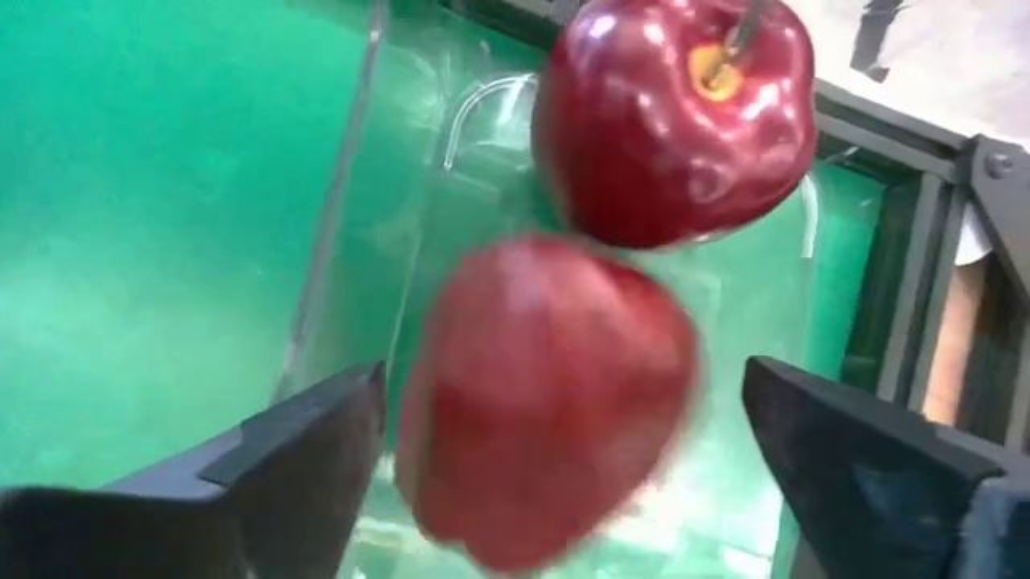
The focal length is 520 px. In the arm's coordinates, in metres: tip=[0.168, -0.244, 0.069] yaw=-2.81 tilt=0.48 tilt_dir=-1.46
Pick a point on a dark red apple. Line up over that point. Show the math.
Dark red apple: pixel (552, 383)
Spot straight below the gripper: (576, 377)
Offset right in the picture ≈ -0.006 m
Offset up in the picture ≈ -0.001 m
Picture right, in the arm's axes = (cos(yaw), sin(yaw)) = (cos(-2.81), sin(-2.81)) = (-0.946, -0.326)
Picture up, in the arm's axes = (-sin(yaw), cos(yaw)) = (0.326, -0.946)
Move = offset right * picture right + offset up * picture up = -0.006 * (-0.946, -0.326) + (-0.001) * (0.326, -0.946) = (0.005, 0.003) m
New position = tip + move = (0.168, -0.244) + (0.005, 0.003) = (0.173, -0.241) m
Length of the move = sqrt(0.005^2 + 0.003^2) = 0.006 m
Lined up before the move (within 0.02 m)? 0.006 < 0.02, so yes
